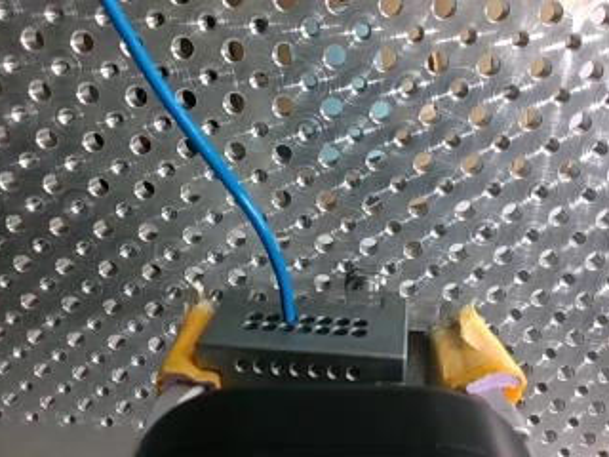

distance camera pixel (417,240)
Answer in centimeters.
25.6 centimeters
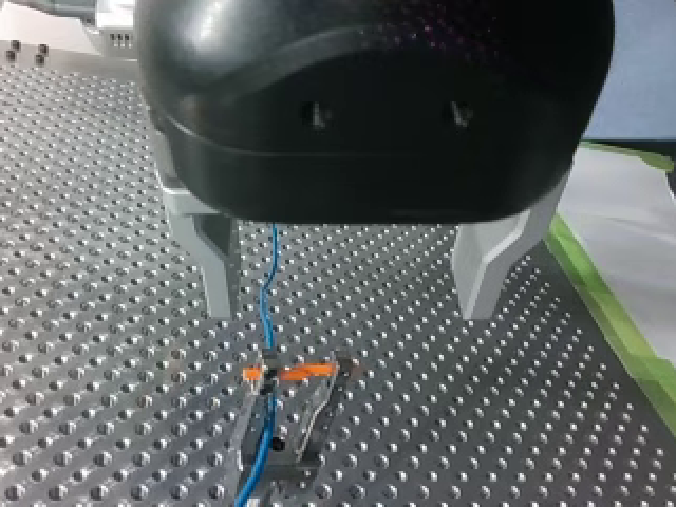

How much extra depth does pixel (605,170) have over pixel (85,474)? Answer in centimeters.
54.6 centimeters
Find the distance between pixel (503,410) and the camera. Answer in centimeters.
44.9 centimeters
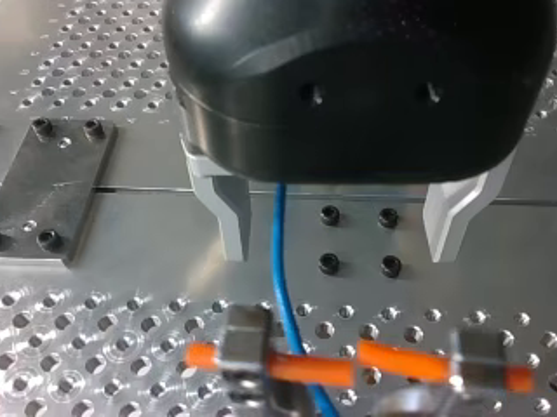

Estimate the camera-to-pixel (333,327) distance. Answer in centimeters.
24.0 centimeters
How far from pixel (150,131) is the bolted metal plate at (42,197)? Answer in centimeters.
7.3 centimeters
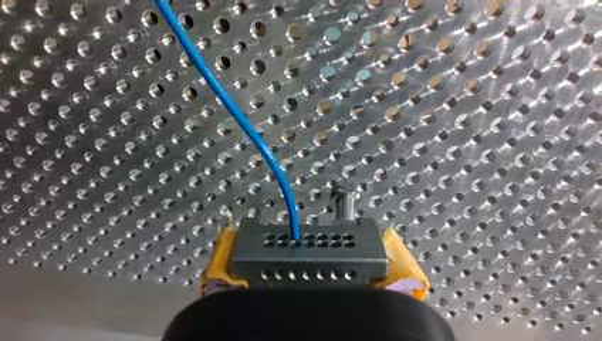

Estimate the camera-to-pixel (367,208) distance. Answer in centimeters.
28.4 centimeters
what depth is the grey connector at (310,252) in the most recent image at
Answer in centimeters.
12.1 centimeters
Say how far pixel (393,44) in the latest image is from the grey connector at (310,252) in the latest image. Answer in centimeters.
15.2 centimeters
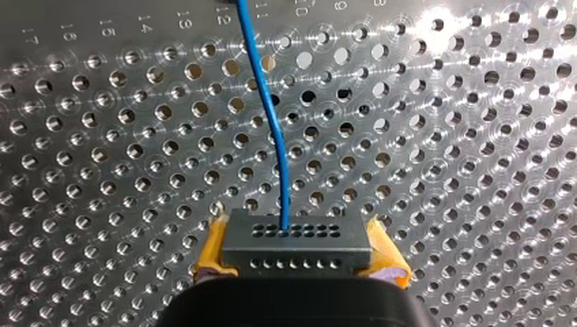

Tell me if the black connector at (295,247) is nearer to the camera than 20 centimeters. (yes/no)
yes
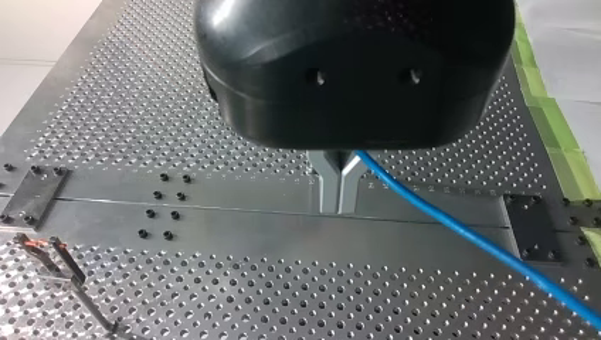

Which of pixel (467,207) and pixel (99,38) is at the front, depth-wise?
pixel (467,207)
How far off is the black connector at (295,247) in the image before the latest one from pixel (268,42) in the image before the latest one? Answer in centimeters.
13.3 centimeters
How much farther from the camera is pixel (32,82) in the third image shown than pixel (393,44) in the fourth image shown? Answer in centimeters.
12.7 centimeters
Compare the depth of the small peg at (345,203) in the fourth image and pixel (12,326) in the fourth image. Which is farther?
pixel (12,326) in the fourth image
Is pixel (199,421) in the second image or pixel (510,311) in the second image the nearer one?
pixel (199,421) in the second image
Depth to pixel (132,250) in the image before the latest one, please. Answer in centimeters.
25.3 centimeters
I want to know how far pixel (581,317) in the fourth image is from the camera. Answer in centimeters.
31.6 centimeters
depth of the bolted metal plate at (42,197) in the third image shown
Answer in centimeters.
29.0 centimeters
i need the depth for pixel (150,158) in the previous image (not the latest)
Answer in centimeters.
23.4 centimeters
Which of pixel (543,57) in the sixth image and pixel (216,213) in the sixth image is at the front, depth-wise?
pixel (216,213) in the sixth image
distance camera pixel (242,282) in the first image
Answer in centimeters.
27.2 centimeters
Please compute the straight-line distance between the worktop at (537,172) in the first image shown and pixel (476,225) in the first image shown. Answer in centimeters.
3.3 centimeters
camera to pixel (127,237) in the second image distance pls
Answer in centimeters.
49.3 centimeters
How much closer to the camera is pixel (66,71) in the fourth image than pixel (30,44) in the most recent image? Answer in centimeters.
152.5 centimeters
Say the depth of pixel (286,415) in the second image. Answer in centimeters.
39.2 centimeters
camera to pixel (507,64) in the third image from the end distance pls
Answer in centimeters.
23.0 centimeters
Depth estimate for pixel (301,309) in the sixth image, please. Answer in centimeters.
46.0 centimeters
